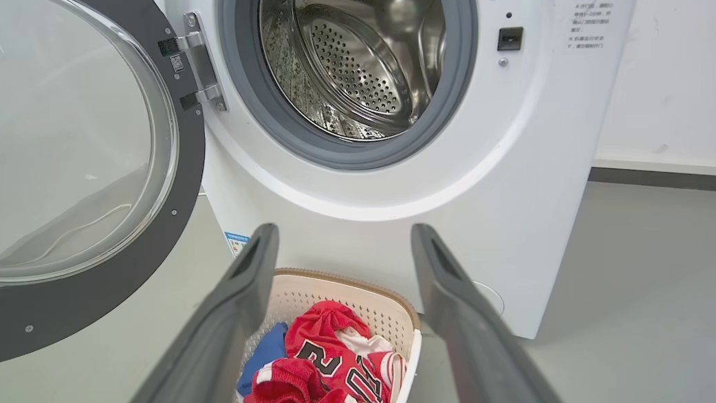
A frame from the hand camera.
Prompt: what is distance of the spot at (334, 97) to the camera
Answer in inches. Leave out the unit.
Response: 34.2

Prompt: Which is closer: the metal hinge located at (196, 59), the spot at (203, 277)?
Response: metal hinge located at (196, 59)

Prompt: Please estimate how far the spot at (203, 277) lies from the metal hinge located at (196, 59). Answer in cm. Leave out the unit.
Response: 54.1

